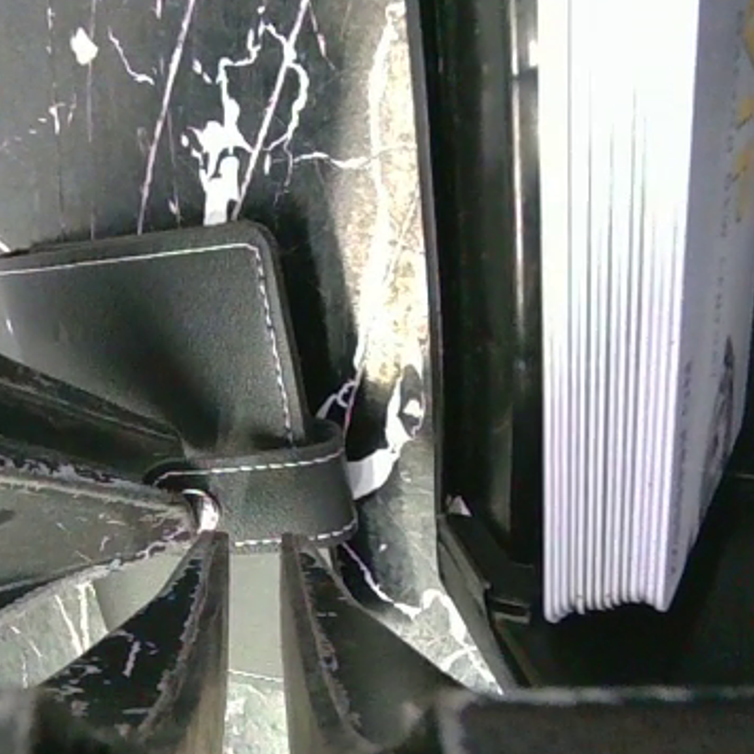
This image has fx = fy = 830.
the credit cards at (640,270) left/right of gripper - right
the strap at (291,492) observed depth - 0.16 meters
